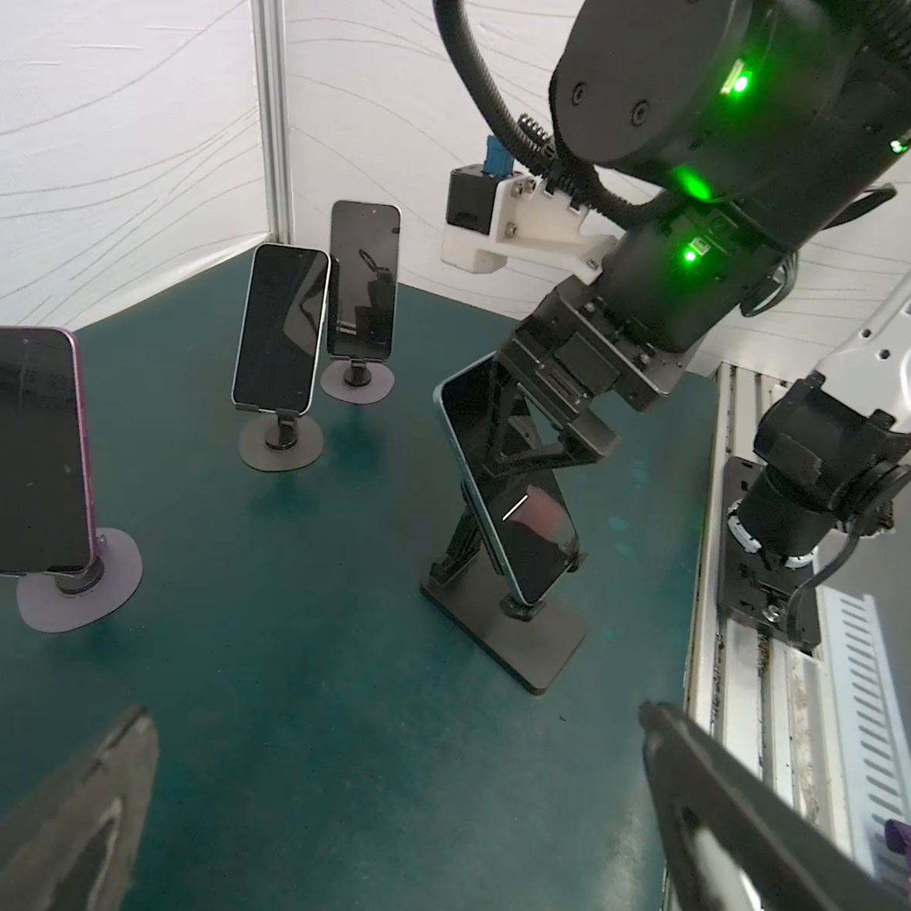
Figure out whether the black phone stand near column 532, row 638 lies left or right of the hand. Right.
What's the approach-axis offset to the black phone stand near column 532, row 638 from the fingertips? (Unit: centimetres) Roughly 21 cm.
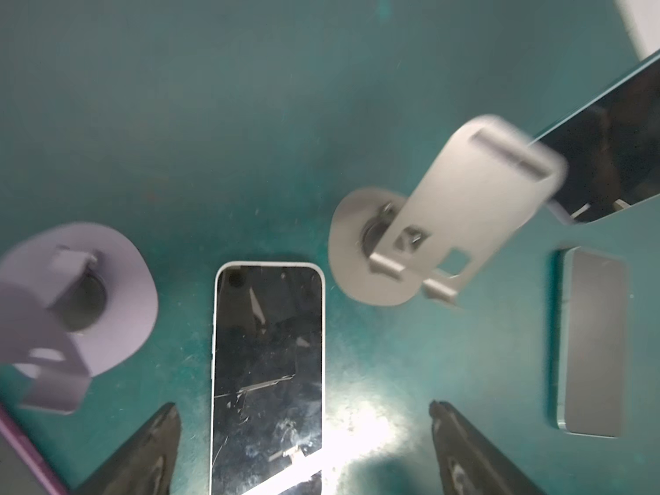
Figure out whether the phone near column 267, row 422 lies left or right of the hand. Left.
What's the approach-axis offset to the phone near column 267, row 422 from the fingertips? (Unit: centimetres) Roughly 6 cm.
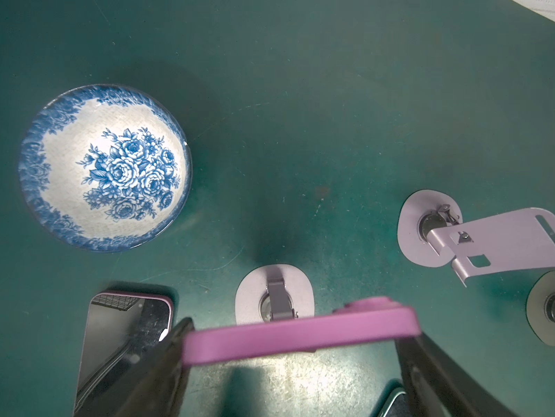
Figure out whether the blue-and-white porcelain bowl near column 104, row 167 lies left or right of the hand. Left.
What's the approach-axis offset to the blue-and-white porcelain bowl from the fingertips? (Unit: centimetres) Roughly 14 cm.
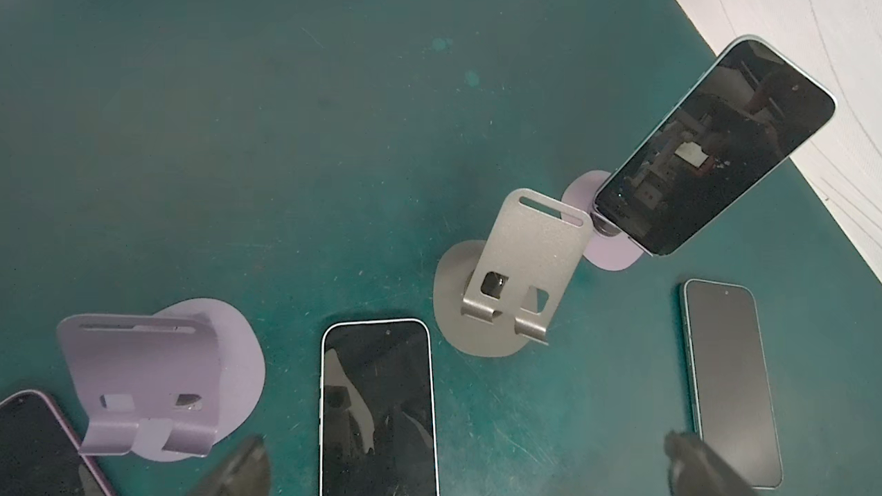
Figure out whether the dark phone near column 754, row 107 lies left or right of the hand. Right.
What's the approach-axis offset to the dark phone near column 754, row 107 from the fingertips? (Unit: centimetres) Roughly 21 cm.
